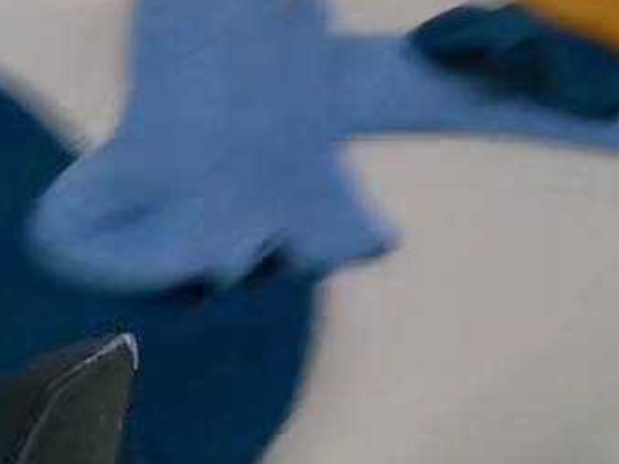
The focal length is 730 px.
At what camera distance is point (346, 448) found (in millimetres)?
155

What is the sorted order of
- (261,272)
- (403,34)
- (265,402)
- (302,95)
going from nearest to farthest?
(265,402), (261,272), (302,95), (403,34)

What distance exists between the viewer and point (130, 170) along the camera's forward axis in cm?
22.0

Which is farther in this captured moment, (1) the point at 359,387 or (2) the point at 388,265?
(2) the point at 388,265

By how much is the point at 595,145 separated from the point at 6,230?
7.56 inches

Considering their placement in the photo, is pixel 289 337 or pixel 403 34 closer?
pixel 289 337

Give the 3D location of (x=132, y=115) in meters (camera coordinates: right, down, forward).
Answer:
(-0.060, -0.039, 0.251)

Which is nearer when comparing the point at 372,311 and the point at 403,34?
the point at 372,311

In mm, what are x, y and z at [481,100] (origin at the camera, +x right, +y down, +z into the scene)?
(63, -47, 269)

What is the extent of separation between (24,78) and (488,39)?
0.18 meters

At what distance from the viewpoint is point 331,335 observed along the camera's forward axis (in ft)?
0.60

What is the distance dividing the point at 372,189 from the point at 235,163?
44 mm

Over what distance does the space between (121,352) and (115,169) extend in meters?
0.14

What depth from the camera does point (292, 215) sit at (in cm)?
21.2

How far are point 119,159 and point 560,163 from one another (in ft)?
0.47

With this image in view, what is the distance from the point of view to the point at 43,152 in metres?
0.24

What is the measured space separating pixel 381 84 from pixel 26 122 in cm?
12.7

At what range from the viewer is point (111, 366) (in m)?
0.09

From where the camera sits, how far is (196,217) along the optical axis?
20.5 cm

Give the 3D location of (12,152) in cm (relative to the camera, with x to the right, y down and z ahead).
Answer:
(-9.4, -2.5, 23.4)

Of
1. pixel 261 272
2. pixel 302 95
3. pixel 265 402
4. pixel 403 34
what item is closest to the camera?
pixel 265 402

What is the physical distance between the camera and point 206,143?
0.23 m

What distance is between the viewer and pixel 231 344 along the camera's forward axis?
0.17 m
